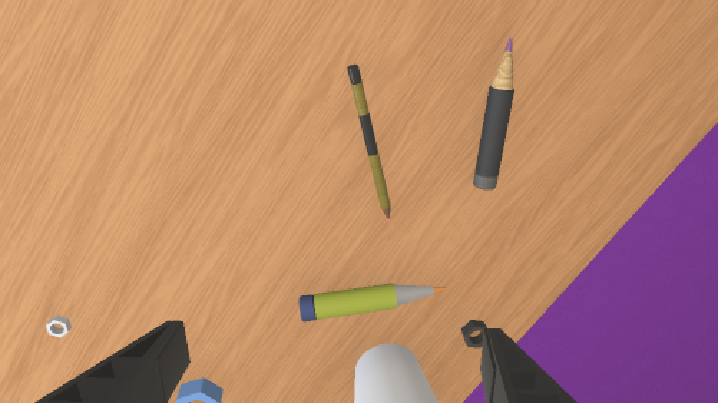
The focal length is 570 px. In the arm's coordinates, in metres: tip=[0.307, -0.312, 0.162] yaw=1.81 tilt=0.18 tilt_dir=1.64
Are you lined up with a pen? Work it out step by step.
Pen: pixel (369, 138)
Where the gripper would land: (313, 135)
Offset right in the picture ≈ 0.035 m
Offset up in the picture ≈ -0.001 m
Picture right, in the arm's axes = (cos(yaw), sin(yaw)) = (cos(1.81), sin(1.81)) = (-0.237, 0.972)
Picture up, in the arm's axes = (-sin(yaw), cos(yaw)) = (-0.972, -0.237)
Move = offset right · picture right + offset up · picture up = 0.035 · (-0.237, 0.972) + (-0.001) · (-0.972, -0.237) = (-0.007, 0.034) m
Target = tip + move = (0.307, -0.312) + (-0.007, 0.034) = (0.300, -0.278) m
Distance to move = √((-0.007)² + 0.034²) = 0.035 m
Lined up (within 0.02 m)? 0.035 ≥ 0.02, so no
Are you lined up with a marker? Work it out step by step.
Marker: pixel (495, 124)
Where the gripper would land: (313, 135)
Offset right in the picture ≈ 0.115 m
Offset up in the picture ≈ 0.008 m
Picture right, in the arm's axes = (cos(yaw), sin(yaw)) = (cos(1.81), sin(1.81)) = (-0.237, 0.972)
Picture up, in the arm's axes = (-sin(yaw), cos(yaw)) = (-0.972, -0.237)
Move = offset right · picture right + offset up · picture up = 0.115 · (-0.237, 0.972) + 0.008 · (-0.972, -0.237) = (-0.035, 0.110) m
Target = tip + move = (0.307, -0.312) + (-0.035, 0.110) = (0.272, -0.202) m
Distance to move = √((-0.035)² + 0.110²) = 0.115 m
Lined up (within 0.02 m)? 0.115 ≥ 0.02, so no
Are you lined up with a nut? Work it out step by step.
Nut: pixel (472, 329)
Where the gripper would land: (313, 135)
Offset right in the picture ≈ 0.114 m
Offset up in the picture ≈ -0.154 m
Picture right, in the arm's axes = (cos(yaw), sin(yaw)) = (cos(1.81), sin(1.81)) = (-0.237, 0.972)
Picture up, in the arm's axes = (-sin(yaw), cos(yaw)) = (-0.972, -0.237)
Move = offset right · picture right + offset up · picture up = 0.114 · (-0.237, 0.972) + (-0.154) · (-0.972, -0.237) = (0.123, 0.147) m
Target = tip + move = (0.307, -0.312) + (0.123, 0.147) = (0.430, -0.165) m
Distance to move = √(0.123² + 0.147²) = 0.192 m
Lined up (within 0.02 m)? 0.192 ≥ 0.02, so no
